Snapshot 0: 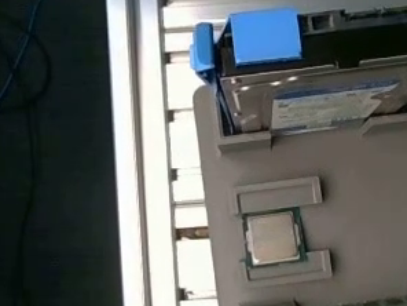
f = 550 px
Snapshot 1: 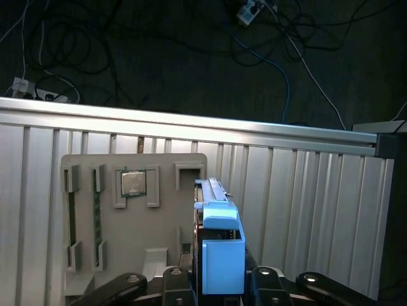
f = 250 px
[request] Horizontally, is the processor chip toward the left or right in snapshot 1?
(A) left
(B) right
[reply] A
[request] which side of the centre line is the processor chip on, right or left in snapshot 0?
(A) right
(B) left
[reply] A
